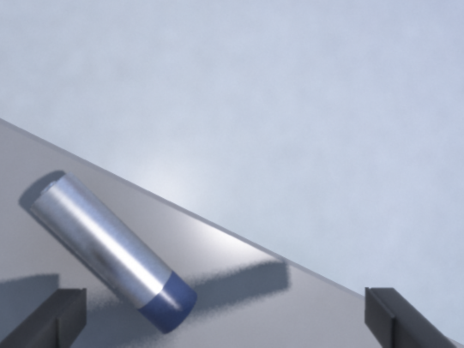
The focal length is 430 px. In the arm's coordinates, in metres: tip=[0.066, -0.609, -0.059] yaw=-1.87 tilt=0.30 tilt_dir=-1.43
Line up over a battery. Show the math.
Battery: pixel (115, 252)
Spot straight below the gripper: (202, 281)
Offset right in the picture ≈ -0.034 m
Offset up in the picture ≈ 0.016 m
Picture right, in the arm's axes = (cos(yaw), sin(yaw)) = (cos(-1.87), sin(-1.87)) = (-0.295, -0.956)
Picture up, in the arm's axes = (-sin(yaw), cos(yaw)) = (0.956, -0.295)
Move = offset right * picture right + offset up * picture up = -0.034 * (-0.295, -0.956) + 0.016 * (0.956, -0.295) = (0.025, 0.028) m
New position = tip + move = (0.066, -0.609) + (0.025, 0.028) = (0.091, -0.581) m
Distance to move = sqrt(0.025^2 + 0.028^2) = 0.038 m
Already lined up (within 0.02 m)? 0.038 >= 0.02, so no
